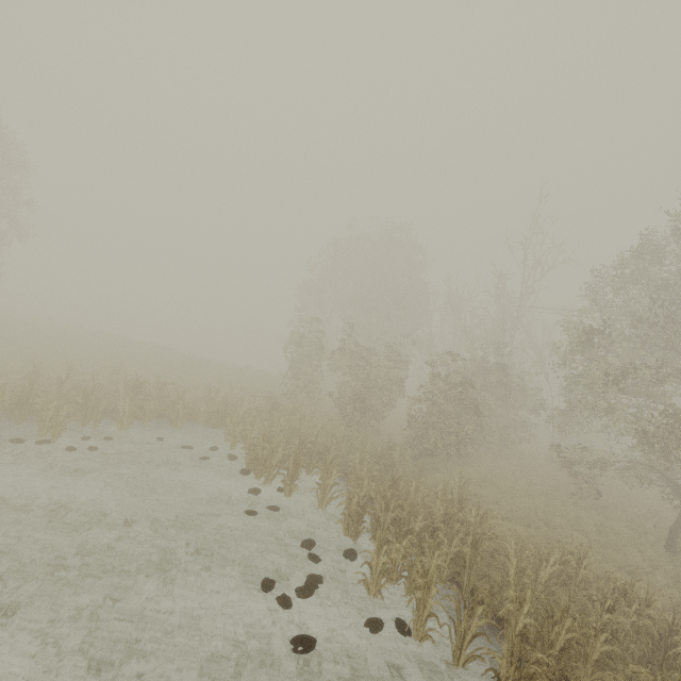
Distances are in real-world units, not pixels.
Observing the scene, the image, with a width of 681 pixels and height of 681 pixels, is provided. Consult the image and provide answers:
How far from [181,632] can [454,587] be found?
216 inches

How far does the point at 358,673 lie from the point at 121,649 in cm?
439

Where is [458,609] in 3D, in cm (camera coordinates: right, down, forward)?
(238, 544, 690)

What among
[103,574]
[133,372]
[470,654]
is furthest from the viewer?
[133,372]

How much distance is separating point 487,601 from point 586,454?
12.0m

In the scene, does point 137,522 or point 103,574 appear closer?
point 103,574

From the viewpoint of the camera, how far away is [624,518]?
50.1 ft

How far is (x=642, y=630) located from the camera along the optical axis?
7934 mm

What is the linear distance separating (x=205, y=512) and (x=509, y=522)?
1097 cm

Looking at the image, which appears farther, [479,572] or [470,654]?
[479,572]

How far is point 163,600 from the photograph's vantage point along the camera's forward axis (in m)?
7.19

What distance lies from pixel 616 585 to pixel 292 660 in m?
7.42

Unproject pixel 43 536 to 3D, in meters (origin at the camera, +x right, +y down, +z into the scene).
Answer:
(-7.01, 4.63, 8.02)

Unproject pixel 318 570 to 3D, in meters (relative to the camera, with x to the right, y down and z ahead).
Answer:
(-0.58, 6.08, 8.99)

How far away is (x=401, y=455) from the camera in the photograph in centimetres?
1470

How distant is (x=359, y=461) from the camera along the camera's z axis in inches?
508

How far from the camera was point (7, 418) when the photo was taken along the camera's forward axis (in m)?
12.7

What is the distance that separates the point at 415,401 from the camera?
17016 millimetres

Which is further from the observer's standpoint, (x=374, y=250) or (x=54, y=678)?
(x=374, y=250)

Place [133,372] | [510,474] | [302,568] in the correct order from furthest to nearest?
1. [133,372]
2. [510,474]
3. [302,568]
